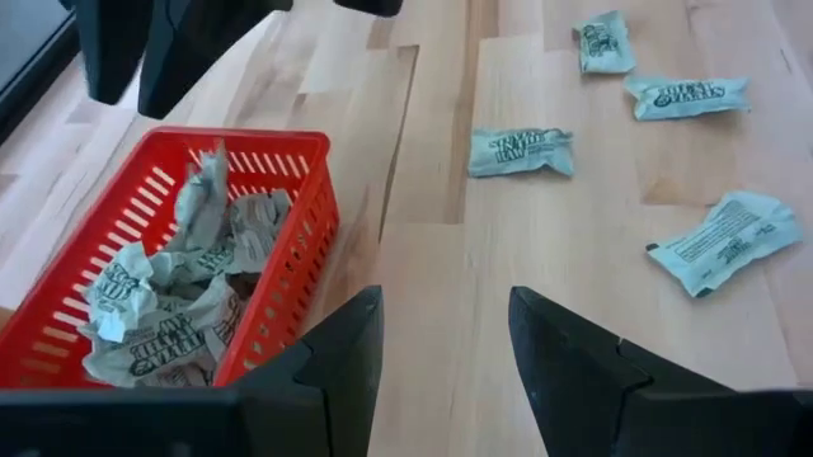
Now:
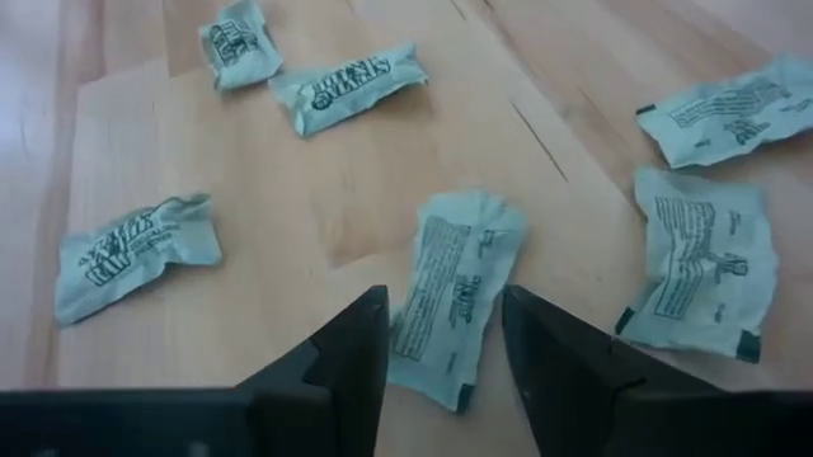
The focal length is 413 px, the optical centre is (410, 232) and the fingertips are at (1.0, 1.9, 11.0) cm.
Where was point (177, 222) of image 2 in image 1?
[556, 144]
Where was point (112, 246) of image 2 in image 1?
[514, 144]
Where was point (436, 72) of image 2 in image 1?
[755, 106]
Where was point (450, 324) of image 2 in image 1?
[716, 257]
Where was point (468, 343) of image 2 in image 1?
[722, 271]
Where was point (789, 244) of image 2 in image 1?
out of view
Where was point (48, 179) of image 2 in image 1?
[459, 92]
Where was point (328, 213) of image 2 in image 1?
[646, 172]
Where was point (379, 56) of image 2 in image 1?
[715, 83]
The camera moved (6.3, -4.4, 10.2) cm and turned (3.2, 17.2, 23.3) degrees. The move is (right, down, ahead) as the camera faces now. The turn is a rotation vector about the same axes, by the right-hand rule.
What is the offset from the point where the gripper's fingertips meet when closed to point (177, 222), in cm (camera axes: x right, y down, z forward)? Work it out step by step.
Match in image 1: (556, 144)
Lens distortion: small
With the camera's turn undone = (556, 144) rotated by (-3.2, -17.2, -23.3) degrees = (390, 147)
Shift in x = 390 - 177 = 213 px
Pixels from centre = 390 - 410 = -20 px
Depth = (focal length * move right - pixels from centre * move ahead) / shift = (413 * 6.3 - (-20) * 10.2) / 213 = (2601.9 - (-204)) / 213 = 2805.9 / 213 = 13.2 cm
Right of the camera = (x - centre x) * depth / focal length = (177 - 410) * 13.2 / 413 = -7.4 cm
Down from the camera = (y - centre y) * depth / focal length = (222 - 232) * 13.2 / 413 = -0.3 cm
From the fingertips = (right, down, depth) - fingertips = (-7.4, -0.3, 13.2) - (1.0, 1.9, 11.0) = (-8.4, -2.2, 2.2) cm
Between the fingers? no
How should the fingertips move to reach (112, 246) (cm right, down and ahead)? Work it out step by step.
Match in image 1: (514, 144)
Lens distortion: small
With the camera's turn undone = (514, 144) rotated by (-3.2, -17.2, -23.3) degrees = (353, 160)
Shift in x = 353 - 112 = 241 px
Pixels from centre = 353 - 410 = -57 px
Depth = (focal length * move right - pixels from centre * move ahead) / shift = (413 * 6.3 - (-57) * 10.2) / 241 = (2601.9 - (-581.4)) / 241 = 3183.3 / 241 = 13.2 cm
Right of the camera = (x - centre x) * depth / focal length = (112 - 410) * 13.2 / 413 = -9.5 cm
Down from the camera = (y - centre y) * depth / focal length = (246 - 232) * 13.2 / 413 = 0.4 cm
From the fingertips = (right, down, depth) - fingertips = (-9.5, 0.4, 13.2) - (1.0, 1.9, 11.0) = (-10.5, -1.5, 2.2) cm
Between the fingers? no
